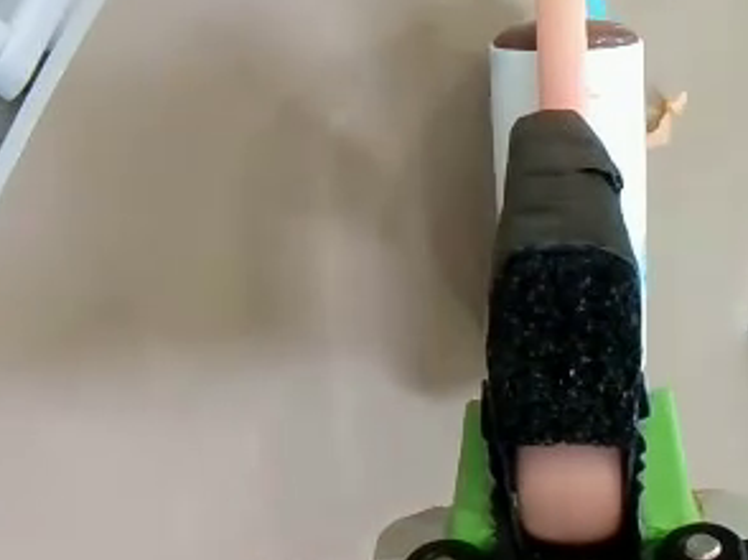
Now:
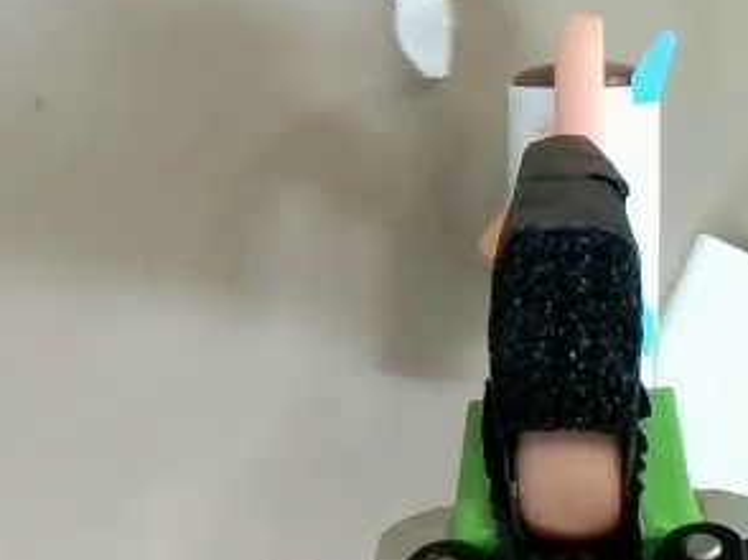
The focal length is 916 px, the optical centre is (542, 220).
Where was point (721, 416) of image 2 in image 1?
out of view
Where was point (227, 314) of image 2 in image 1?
hidden
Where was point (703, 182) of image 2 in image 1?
out of view
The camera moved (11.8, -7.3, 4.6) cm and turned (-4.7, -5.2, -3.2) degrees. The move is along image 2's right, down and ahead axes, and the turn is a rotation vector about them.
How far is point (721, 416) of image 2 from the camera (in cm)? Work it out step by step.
Same point in image 1: out of view, so can't triangulate
Estimated depth: about 38.3 cm
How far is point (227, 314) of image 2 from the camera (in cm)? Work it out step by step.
Same point in image 1: hidden, so can't triangulate
Estimated depth: about 24.3 cm
